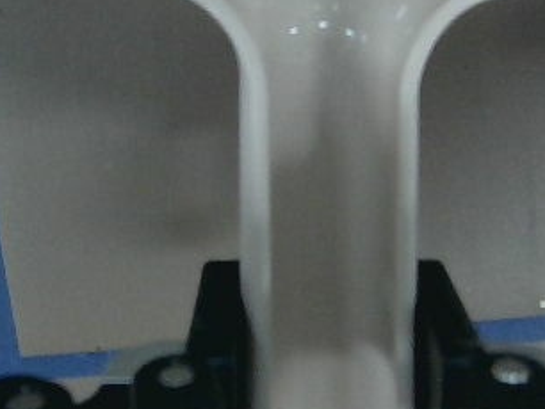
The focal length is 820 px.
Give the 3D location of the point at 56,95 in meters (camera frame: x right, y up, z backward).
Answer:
(-0.071, 0.036, -0.268)

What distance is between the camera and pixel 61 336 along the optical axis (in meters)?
0.287

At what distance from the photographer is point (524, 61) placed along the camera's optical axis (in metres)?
0.269

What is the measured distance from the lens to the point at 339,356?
0.147m

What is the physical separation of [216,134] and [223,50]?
2.8 centimetres

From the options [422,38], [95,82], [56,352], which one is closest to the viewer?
[422,38]

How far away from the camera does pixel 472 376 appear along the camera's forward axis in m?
0.111

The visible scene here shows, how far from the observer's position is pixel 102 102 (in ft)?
0.881

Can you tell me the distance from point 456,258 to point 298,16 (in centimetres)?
16.1

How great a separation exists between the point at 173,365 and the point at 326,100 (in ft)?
0.179

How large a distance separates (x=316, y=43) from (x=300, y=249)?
36 millimetres

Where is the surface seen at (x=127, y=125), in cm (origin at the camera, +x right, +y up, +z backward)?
(-4.8, 2.6, -27.1)

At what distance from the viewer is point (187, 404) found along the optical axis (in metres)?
0.104

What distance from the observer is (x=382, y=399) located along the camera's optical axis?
0.477ft

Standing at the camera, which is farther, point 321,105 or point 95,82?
point 95,82

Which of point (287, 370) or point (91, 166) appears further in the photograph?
point (91, 166)

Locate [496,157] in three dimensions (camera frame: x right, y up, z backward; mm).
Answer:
(75, 16, -276)

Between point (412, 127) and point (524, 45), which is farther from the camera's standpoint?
point (524, 45)

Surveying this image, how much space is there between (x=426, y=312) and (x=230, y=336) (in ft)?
0.105

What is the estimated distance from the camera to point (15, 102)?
268mm

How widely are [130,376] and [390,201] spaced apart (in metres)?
0.055

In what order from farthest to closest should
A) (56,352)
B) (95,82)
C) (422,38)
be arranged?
1. (56,352)
2. (95,82)
3. (422,38)

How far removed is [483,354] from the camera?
11.6cm
